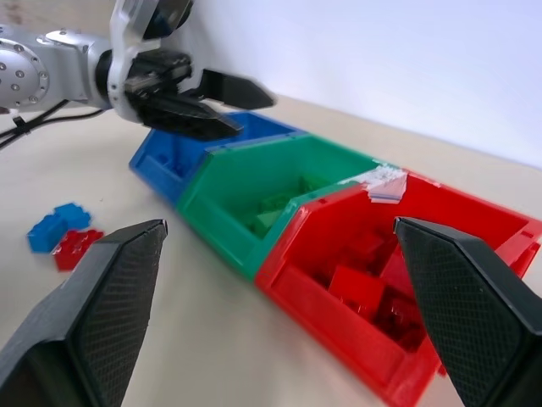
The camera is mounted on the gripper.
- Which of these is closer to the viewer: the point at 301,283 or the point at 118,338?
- the point at 118,338
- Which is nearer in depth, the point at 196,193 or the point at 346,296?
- the point at 346,296
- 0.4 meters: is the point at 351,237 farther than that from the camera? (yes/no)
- no
